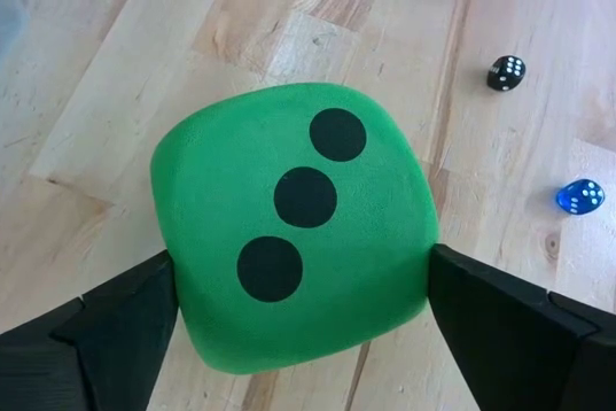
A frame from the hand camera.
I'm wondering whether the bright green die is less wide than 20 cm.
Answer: yes
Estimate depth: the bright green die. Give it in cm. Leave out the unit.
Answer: 10.1
